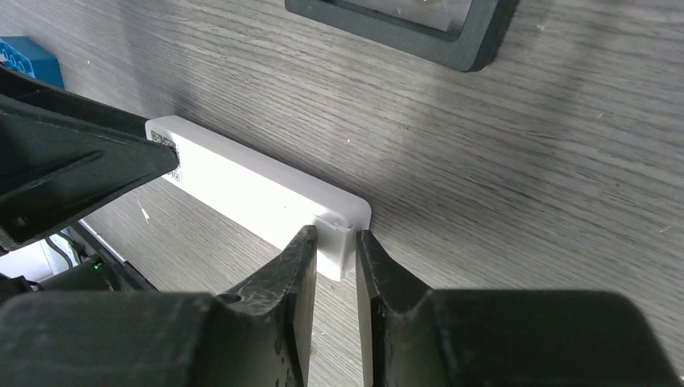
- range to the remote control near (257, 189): 16.6 centimeters.
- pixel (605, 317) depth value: 3.3 centimeters.
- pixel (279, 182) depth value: 15.9 centimeters.
